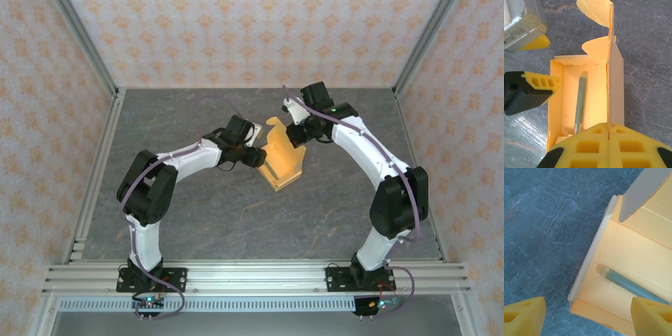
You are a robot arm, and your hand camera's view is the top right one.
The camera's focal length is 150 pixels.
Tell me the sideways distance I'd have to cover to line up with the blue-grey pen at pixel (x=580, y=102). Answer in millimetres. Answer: 51 mm to the left or so.
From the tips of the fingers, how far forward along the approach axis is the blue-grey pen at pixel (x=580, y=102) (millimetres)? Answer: 141 mm or so.
